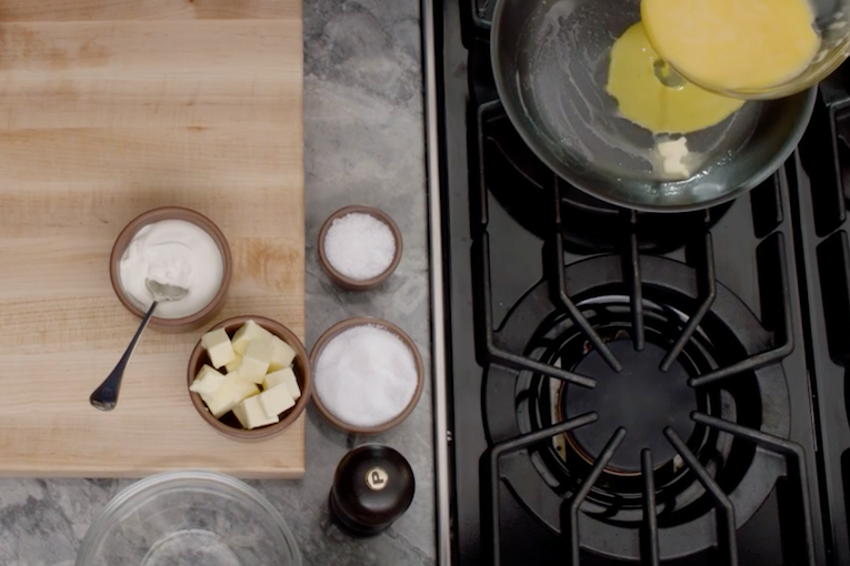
> Between the small ceramic bowl near (298, 375) and point (368, 86), which is at greater depth?
Point (368, 86)
> Let me check the distance from point (368, 86) to the small ceramic bowl near (298, 375). [m]
Roughly 0.313 m
> Please tell me the depth of the metal spoon as seen from the camera. [m]
Roughly 1.007 m
> distance camera point (807, 360)
[m]
Roughly 1.059 m
> What's the depth to point (53, 403) (m)?
Roughly 1.045 m
> How far off is the metal spoon near (117, 374) from point (172, 270) (m)?
Roughly 0.096 m
> How far does the camera sit from point (172, 270) (m)?
Roughly 1.024 m
